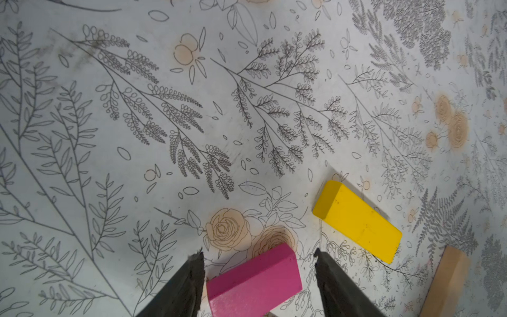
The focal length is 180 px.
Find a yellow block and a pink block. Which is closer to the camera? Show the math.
Yellow block: at (340, 208), depth ≈ 13.3 cm
Pink block: at (245, 292), depth ≈ 11.0 cm
Depths: 11.0 < 13.3
Closer to the camera: pink block
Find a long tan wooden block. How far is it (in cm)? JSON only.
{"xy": [451, 274], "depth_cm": 20.0}
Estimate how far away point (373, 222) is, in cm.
14.6
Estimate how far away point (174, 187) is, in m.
0.104
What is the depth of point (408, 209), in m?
0.186
